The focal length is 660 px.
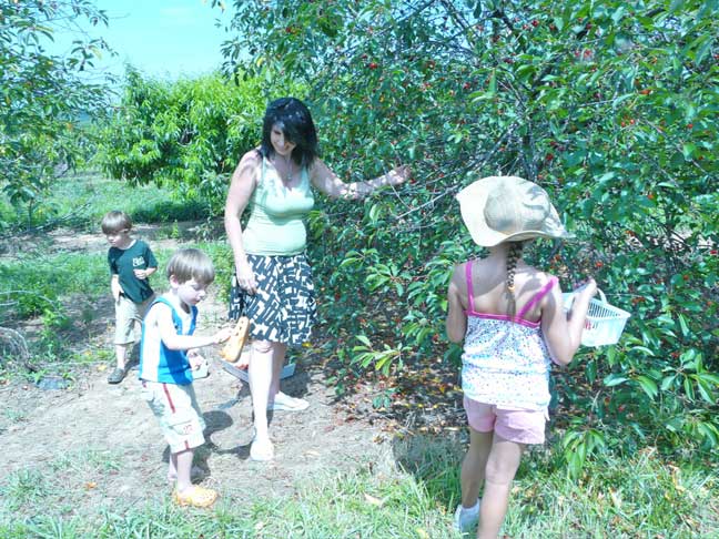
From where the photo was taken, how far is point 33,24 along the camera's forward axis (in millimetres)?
3979

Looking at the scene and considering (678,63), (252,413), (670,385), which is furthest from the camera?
(252,413)

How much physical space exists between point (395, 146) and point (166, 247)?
20.2 ft

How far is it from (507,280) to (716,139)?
1.04m

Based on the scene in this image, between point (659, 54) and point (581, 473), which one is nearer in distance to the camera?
point (659, 54)

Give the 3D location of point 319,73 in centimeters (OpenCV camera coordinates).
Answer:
(-23, -111, 373)

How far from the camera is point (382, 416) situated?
146 inches

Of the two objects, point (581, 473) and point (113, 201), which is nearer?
point (581, 473)

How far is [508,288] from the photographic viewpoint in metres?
2.12

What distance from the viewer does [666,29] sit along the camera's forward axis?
7.98 ft

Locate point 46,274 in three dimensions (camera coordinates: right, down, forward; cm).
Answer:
(-344, 5, 720)

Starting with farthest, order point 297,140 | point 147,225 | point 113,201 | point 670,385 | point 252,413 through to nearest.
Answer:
point 113,201 > point 147,225 > point 252,413 > point 297,140 > point 670,385

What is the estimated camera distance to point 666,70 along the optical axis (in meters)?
2.26

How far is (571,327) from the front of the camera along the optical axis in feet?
7.01

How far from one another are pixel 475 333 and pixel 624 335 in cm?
68

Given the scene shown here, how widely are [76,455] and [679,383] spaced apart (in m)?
2.86

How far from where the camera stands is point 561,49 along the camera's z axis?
8.70 feet

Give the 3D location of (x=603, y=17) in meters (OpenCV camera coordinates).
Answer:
(0.84, -0.88, 2.28)

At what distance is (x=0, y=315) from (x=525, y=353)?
5057mm

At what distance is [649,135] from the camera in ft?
7.85

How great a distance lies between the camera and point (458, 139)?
288 centimetres

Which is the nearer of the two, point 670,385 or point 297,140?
point 670,385

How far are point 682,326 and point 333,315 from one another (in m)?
2.13
